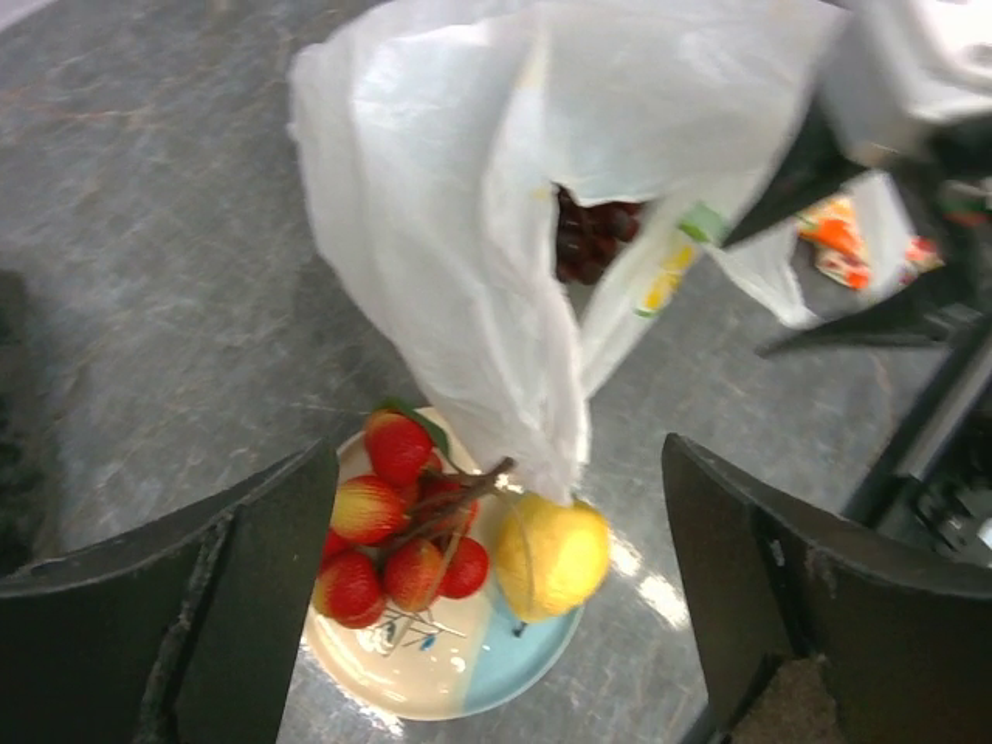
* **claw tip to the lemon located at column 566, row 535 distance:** 24.2 centimeters
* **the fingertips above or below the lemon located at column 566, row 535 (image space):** above
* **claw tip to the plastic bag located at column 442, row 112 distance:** 25.1 centimeters
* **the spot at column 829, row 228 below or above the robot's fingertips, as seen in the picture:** above
